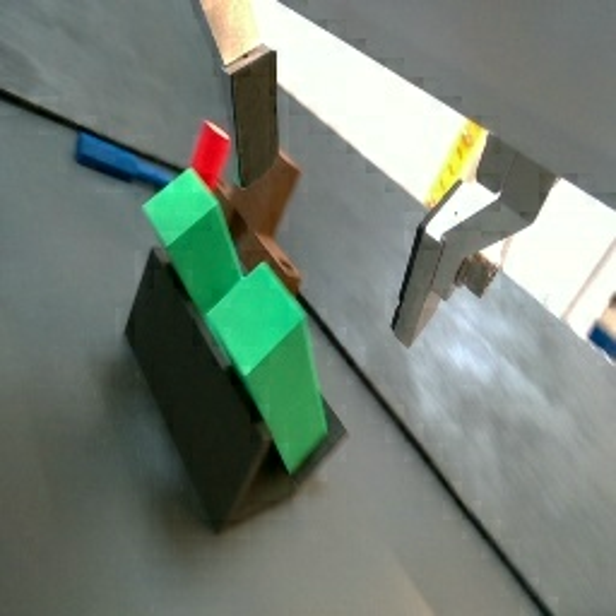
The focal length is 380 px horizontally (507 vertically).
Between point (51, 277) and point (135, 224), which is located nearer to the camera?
point (51, 277)

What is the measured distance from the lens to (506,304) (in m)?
0.416

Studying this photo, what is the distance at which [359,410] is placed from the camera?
35.3 cm

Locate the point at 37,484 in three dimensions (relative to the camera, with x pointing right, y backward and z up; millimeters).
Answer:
(-106, -150, -52)

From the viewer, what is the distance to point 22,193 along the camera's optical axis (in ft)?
0.922

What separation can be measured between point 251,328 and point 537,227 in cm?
48.5

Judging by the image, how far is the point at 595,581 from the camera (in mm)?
296

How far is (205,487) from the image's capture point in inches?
7.34

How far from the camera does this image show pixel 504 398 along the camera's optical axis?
14.50 inches

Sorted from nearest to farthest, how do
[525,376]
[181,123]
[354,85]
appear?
[525,376] < [181,123] < [354,85]

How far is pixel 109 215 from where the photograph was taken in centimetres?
33.4

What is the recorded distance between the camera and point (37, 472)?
0.501 feet

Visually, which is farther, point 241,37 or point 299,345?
point 299,345

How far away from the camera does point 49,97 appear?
1.292 feet

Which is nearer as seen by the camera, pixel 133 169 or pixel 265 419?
pixel 265 419

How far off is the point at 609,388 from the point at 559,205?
0.204m

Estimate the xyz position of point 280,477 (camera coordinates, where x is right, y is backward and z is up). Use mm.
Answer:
(-12, -220, -73)

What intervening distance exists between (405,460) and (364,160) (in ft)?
1.115

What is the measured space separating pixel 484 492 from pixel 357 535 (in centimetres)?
16.1

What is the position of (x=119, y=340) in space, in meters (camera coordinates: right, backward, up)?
(-0.113, -0.233, -0.014)

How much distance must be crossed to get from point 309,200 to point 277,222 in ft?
0.328

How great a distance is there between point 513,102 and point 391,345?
1.166 ft

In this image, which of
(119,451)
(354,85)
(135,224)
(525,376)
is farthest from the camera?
(354,85)
